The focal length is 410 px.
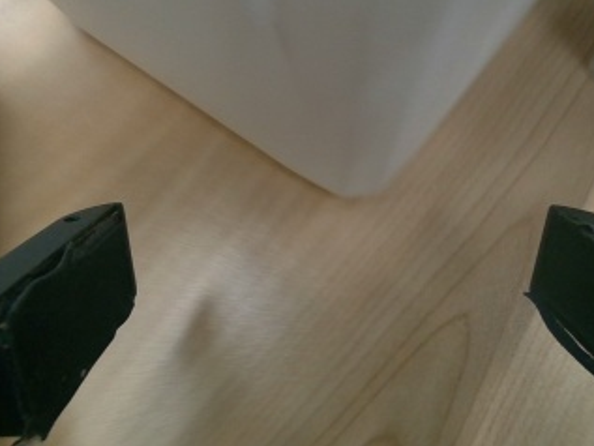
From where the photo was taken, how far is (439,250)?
0.134 metres

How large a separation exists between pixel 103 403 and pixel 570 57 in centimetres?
20.7

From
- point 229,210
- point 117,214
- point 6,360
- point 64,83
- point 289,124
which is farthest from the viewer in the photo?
point 64,83

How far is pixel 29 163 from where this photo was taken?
150 mm

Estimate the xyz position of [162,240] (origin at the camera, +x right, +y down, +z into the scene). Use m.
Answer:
(-0.045, 0.006, 0.138)

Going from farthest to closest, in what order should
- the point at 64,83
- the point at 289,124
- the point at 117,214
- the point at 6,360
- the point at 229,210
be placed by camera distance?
1. the point at 64,83
2. the point at 229,210
3. the point at 289,124
4. the point at 117,214
5. the point at 6,360

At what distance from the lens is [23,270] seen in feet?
0.205

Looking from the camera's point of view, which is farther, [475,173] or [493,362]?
[475,173]

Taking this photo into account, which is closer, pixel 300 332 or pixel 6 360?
pixel 6 360

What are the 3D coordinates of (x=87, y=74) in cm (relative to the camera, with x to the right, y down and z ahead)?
(-8.4, -6.0, 16.4)

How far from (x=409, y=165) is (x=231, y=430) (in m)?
0.103

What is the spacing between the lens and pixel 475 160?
0.145 meters

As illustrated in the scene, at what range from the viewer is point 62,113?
0.158 metres

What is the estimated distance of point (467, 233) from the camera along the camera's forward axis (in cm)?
13.5

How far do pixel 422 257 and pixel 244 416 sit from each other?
0.073 metres

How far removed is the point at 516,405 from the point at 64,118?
18.3 cm

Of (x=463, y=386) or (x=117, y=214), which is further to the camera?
(x=463, y=386)

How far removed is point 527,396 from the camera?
11.7 centimetres

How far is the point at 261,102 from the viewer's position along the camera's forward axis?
115 millimetres

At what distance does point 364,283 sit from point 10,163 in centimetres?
13.4

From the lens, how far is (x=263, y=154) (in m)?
0.149

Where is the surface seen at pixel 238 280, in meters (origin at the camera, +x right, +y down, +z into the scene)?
(-0.019, 0.018, 0.132)

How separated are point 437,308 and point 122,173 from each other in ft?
0.386
